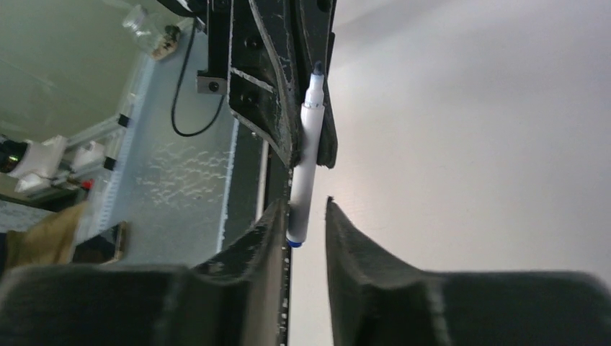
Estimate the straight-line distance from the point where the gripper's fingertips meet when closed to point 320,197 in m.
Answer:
0.273

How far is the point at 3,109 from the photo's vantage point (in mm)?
1539

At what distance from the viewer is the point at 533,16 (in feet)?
1.209

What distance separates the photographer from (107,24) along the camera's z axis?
4.890ft

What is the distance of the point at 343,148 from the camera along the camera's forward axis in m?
0.432

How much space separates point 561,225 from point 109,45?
1.903 metres

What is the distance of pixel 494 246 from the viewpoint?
29.9cm

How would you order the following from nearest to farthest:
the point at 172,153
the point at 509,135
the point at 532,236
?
the point at 532,236, the point at 509,135, the point at 172,153

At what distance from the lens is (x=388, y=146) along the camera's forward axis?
39.8cm

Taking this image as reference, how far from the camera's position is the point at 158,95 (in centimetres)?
76.2

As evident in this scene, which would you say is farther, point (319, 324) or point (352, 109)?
point (352, 109)

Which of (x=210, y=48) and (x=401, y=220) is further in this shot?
(x=401, y=220)

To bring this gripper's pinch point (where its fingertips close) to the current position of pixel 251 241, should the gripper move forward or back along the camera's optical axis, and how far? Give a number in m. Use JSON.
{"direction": "back", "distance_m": 0.054}

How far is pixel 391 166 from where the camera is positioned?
0.385 meters

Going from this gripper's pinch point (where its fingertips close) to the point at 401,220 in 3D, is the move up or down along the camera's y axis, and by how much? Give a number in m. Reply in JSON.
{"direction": "down", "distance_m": 0.038}

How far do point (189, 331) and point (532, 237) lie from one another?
0.336 metres

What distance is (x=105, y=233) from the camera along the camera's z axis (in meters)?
0.622

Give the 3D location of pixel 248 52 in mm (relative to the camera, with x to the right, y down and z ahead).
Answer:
(-32, -64, 165)

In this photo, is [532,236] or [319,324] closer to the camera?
[532,236]

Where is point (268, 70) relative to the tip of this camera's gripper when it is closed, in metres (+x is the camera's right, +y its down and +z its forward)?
(-0.019, -0.070, 0.011)

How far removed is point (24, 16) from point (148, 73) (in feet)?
3.461

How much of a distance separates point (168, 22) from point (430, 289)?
964 mm

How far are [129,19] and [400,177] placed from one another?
0.761m

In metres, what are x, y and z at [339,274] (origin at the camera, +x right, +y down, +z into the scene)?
(0.010, 0.033, 0.100)

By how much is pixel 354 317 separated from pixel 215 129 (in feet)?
1.848

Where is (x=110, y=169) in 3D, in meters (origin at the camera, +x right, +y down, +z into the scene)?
(-0.468, -0.008, 0.731)

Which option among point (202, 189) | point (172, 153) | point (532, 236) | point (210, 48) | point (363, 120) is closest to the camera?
point (210, 48)
